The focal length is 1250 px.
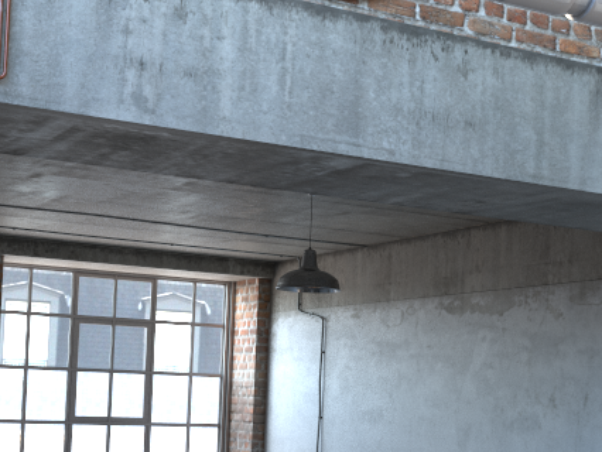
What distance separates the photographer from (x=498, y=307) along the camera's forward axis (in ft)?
34.8

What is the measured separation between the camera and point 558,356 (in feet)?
32.1

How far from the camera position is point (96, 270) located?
47.9ft

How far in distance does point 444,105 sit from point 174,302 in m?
9.38

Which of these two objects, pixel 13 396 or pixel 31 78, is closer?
pixel 31 78

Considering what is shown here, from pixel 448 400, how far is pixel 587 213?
4349 mm

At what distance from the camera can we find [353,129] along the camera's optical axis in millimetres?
5806

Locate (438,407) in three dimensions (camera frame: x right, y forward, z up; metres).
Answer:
(1.25, 11.26, -1.65)

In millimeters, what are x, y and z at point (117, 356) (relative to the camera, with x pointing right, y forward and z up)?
(-2101, 14671, -1517)

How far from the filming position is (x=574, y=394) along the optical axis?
955 centimetres

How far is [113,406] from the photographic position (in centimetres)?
1458

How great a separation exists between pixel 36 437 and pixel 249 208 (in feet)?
16.2

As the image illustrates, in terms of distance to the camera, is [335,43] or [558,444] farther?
[558,444]

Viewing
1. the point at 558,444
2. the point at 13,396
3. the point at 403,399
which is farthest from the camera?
the point at 13,396

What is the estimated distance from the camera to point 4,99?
16.8ft

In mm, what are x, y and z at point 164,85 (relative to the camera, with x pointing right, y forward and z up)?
(-565, 5416, 584)

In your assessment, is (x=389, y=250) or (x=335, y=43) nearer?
(x=335, y=43)

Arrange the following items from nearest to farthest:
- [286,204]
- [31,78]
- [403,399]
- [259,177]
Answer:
1. [31,78]
2. [259,177]
3. [286,204]
4. [403,399]

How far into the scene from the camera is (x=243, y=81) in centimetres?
558

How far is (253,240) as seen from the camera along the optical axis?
12.9 metres

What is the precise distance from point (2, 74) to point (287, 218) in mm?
6181

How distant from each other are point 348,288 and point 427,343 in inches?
66.8

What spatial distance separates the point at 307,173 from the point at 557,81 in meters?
1.36
